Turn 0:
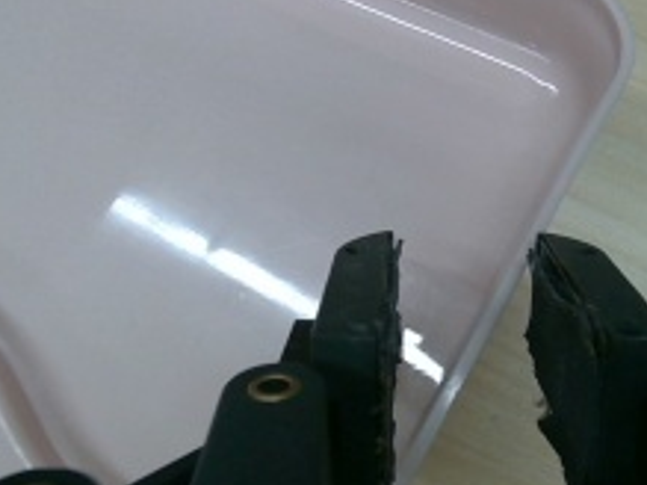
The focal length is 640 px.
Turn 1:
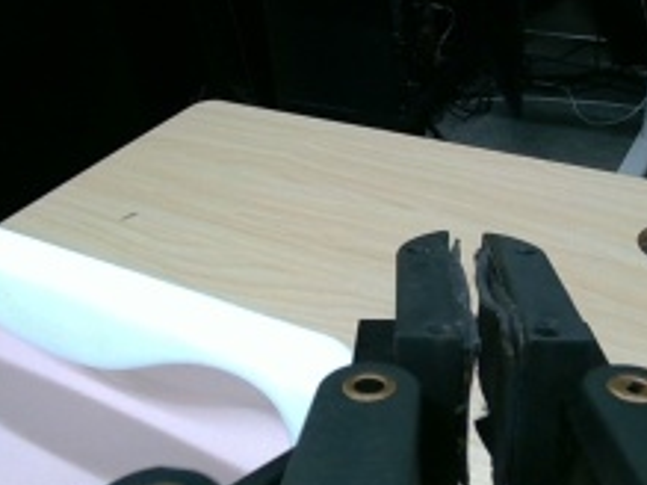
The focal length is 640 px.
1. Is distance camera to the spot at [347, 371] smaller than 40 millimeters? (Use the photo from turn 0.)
Nope
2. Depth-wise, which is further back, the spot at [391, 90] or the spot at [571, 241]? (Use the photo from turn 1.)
The spot at [391, 90]
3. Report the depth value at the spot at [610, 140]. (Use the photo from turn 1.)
Around 1718 millimeters
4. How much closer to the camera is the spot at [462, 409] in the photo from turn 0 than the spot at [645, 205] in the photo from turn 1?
295 millimeters
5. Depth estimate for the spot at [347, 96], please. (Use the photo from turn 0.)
Around 226 millimeters
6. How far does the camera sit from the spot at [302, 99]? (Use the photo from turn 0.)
Around 229 millimeters
